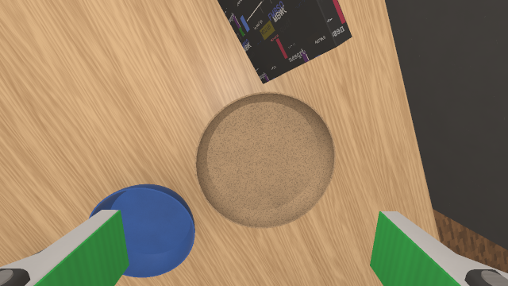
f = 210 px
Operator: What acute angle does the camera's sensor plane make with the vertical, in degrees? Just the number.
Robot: 75
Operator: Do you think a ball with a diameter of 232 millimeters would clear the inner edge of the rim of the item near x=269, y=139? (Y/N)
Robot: N.
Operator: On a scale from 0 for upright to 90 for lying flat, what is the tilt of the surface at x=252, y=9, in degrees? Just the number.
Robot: 21
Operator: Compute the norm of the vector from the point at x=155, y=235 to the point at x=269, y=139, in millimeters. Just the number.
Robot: 153
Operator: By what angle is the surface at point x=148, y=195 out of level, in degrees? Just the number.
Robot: 0
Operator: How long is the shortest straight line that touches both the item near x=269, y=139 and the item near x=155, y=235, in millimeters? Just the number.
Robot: 18
